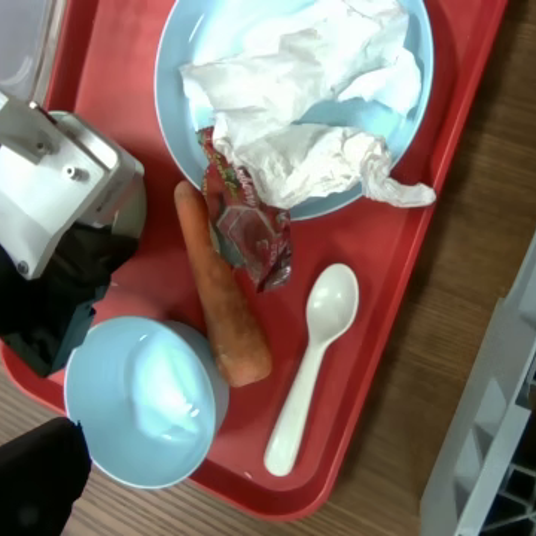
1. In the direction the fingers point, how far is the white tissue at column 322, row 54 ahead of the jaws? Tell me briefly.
That'd be 9.0 in.
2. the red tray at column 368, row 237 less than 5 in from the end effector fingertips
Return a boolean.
False
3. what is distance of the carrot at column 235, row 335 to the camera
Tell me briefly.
That's 12.3 in.
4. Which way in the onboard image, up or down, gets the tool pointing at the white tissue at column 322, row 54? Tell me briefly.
That's a move up.
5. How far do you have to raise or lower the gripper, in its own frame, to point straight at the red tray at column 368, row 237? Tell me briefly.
The gripper should go 1.7 in down.
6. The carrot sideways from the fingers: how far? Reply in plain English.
1.9 in to the left to line up with the carrot.
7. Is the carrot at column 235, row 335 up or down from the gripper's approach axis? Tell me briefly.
You'd move down.
